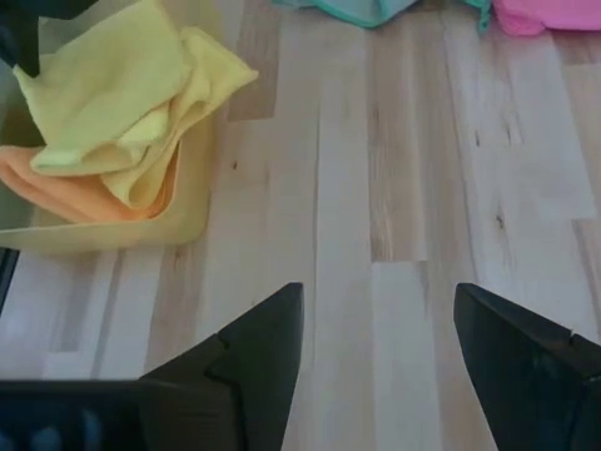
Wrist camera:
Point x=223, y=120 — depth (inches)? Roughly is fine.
16 inches.
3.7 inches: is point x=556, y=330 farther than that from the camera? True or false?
false
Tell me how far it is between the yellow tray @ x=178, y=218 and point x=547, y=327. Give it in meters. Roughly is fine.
It's about 0.28 meters.
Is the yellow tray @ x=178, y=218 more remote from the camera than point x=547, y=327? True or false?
true
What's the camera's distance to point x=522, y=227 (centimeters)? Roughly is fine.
Approximately 30 centimeters.
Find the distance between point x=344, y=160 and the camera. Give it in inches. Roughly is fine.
About 14 inches from the camera.
